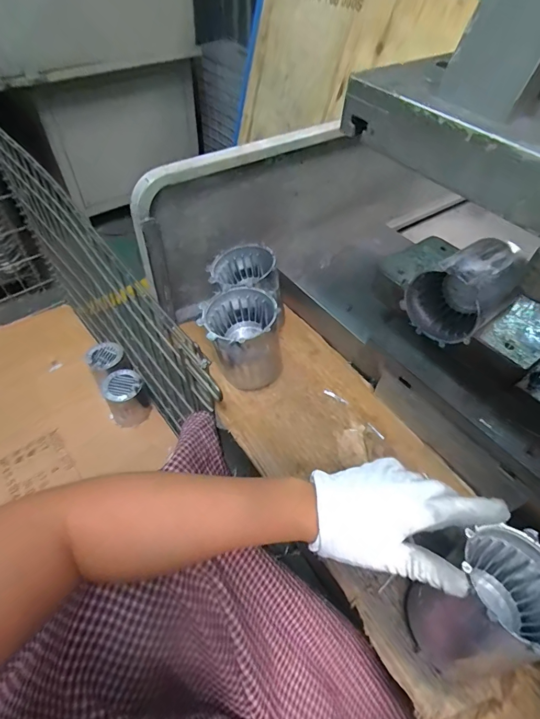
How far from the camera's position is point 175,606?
1.136ft

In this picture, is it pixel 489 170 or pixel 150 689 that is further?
pixel 150 689

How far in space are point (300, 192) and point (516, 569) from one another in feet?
1.906

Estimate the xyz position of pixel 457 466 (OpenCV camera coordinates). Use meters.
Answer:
(0.231, 0.132, 0.479)

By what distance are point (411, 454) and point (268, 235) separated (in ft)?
1.384

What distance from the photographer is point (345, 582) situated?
40.4 cm

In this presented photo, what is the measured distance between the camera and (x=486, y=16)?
0.236 meters

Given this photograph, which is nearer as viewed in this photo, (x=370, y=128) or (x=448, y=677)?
(x=370, y=128)

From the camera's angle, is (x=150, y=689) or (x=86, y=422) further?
(x=86, y=422)

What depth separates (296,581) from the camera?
44.7 cm

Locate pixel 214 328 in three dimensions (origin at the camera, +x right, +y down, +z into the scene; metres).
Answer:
(-0.074, -0.041, 0.512)

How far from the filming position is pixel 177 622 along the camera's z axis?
1.141 ft

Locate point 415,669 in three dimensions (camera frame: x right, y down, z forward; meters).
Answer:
(0.135, 0.288, 0.360)

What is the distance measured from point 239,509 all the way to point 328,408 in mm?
241

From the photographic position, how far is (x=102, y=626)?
328mm

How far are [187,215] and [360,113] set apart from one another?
0.974 ft

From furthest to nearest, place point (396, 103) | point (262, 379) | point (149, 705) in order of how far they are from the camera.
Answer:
point (262, 379) → point (149, 705) → point (396, 103)

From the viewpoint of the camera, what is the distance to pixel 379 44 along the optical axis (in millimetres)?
1179

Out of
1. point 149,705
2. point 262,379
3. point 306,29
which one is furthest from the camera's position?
point 306,29

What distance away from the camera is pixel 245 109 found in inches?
65.42

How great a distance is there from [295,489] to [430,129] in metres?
0.293

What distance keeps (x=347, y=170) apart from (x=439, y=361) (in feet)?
1.336

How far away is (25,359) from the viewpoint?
1236mm
